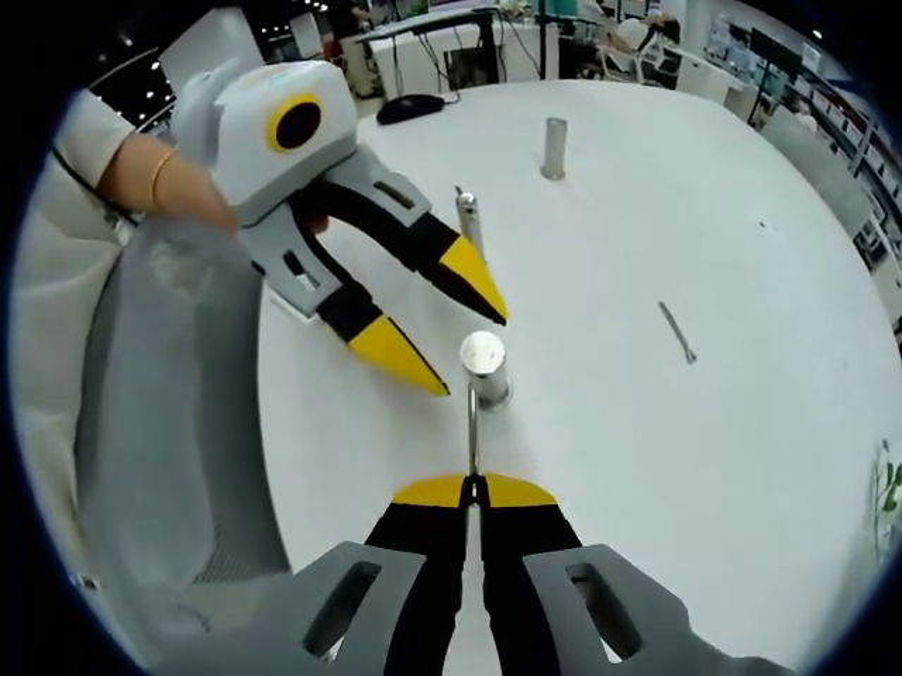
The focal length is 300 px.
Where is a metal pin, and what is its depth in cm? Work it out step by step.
Pixel: (484, 352)
Endpoints: (469, 377), (504, 363)
Apparent size = √((504 − 469)² + (377 − 363)²) = 38 px
Physical size ≈ 1.6 cm
Depth = focal length × physical size / apparent size = 300 × 1.6 / 38 = 12.6 cm
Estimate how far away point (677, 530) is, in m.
0.126
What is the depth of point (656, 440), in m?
0.154
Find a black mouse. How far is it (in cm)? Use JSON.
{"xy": [409, 106], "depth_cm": 34.8}
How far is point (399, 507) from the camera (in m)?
0.077
